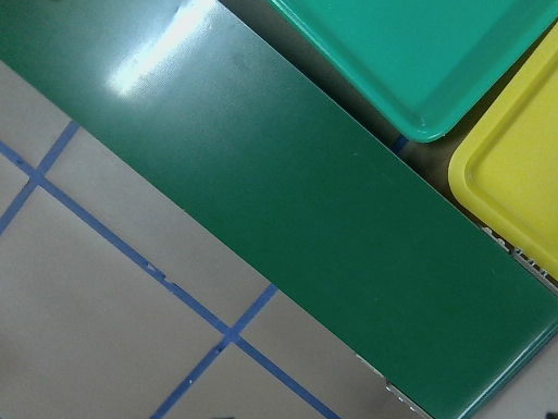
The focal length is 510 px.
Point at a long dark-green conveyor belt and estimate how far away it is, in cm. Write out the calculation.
Location: (153, 65)
Edges: (215, 235), (329, 98)
Size in pixels = √((329 − 215)² + (235 − 98)²) = 178 px
True size ≈ 14.7 cm
Distance = focal length × true size ÷ size in pixels = 510 × 14.7 ÷ 178 = 42.1 cm
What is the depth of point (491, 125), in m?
0.44
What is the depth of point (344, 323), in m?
0.43
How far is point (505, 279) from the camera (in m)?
0.42
